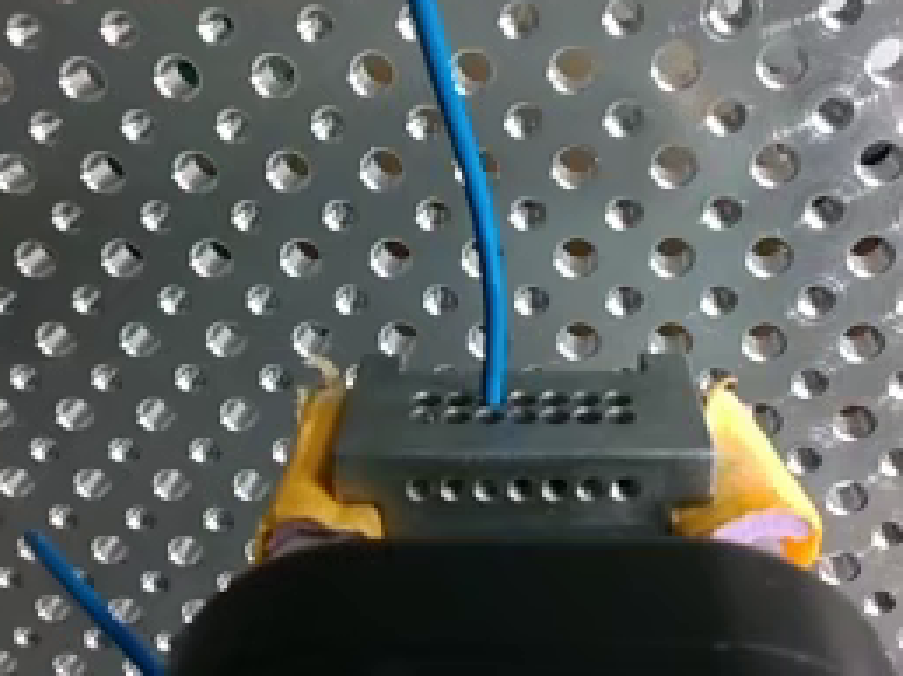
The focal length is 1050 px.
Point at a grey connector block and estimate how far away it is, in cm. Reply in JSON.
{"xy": [575, 464], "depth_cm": 11.3}
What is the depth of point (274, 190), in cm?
22.3
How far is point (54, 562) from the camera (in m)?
0.270
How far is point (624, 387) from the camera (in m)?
0.124
